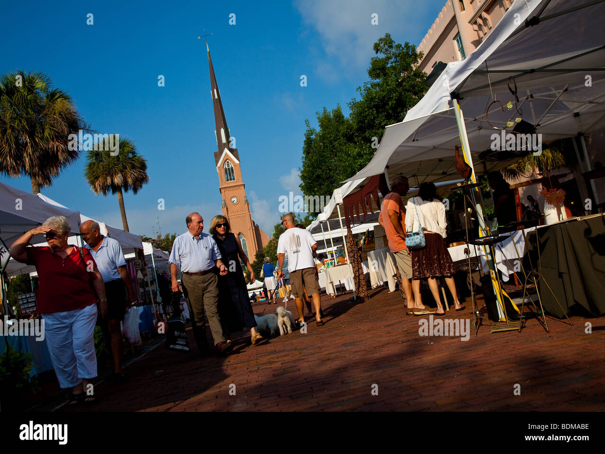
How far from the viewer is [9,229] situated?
8.72 m

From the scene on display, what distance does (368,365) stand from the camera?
4.45 metres

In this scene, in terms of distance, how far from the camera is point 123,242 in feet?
39.9

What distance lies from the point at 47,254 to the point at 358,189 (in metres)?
8.61

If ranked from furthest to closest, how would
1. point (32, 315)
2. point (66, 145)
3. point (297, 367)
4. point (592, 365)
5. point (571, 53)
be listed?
point (66, 145) → point (32, 315) → point (571, 53) → point (297, 367) → point (592, 365)

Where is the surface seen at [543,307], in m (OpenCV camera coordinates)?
(2.95, 0.99, 5.56)

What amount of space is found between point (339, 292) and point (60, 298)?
599 inches

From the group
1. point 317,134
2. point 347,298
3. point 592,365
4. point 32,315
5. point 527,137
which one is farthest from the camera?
point 317,134

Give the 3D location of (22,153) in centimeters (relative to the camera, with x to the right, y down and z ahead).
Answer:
(-1126, -294, 1829)

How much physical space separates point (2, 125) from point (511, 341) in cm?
1986

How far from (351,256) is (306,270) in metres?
4.42

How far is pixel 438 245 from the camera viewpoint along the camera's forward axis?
275 inches

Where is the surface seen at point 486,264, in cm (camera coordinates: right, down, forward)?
(325, 67, 803)

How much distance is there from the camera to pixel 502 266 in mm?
8119

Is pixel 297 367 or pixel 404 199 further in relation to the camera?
pixel 404 199

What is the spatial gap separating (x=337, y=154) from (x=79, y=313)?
29.6 metres

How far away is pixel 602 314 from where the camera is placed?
4832mm

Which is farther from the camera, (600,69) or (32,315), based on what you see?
(32,315)

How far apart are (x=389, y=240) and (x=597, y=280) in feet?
11.1

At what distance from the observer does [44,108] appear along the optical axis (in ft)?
61.9

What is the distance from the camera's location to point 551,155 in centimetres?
1169

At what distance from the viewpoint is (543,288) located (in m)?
5.52

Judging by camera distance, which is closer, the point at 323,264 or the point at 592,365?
the point at 592,365
